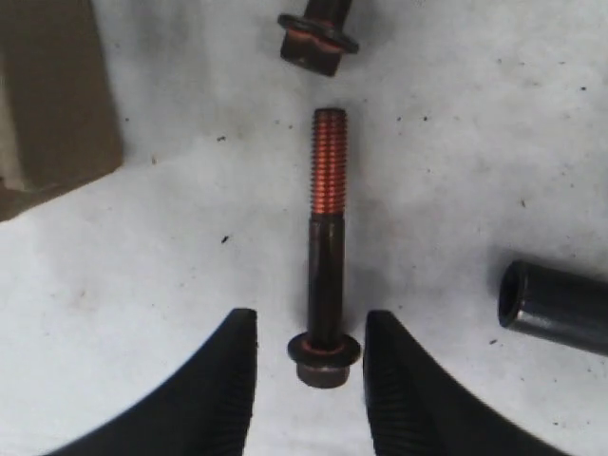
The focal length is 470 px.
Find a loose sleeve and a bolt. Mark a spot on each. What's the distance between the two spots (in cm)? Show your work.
Loose sleeve: pixel (555, 303), depth ≈ 11.1 cm
Bolt: pixel (327, 256), depth ≈ 12.3 cm
Offset across the image ≈ 5.3 cm
Depth offset = 12.3 − 11.1 = 1.2 cm
Distance = √(offset across the image² + depth offset²) = √(5.3² + 1.2²) = 5.4 cm
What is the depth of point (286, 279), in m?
0.137
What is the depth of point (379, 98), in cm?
12.0
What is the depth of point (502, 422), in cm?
7.2
